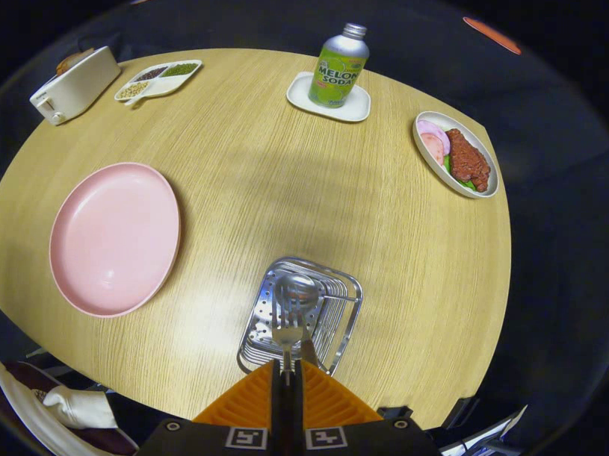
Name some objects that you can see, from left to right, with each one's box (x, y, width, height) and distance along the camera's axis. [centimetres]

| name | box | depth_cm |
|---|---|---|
| pink plate | [49, 163, 131, 154] | 23.5 |
| brown meat patty | [445, 128, 45, 64] | 27.5 |

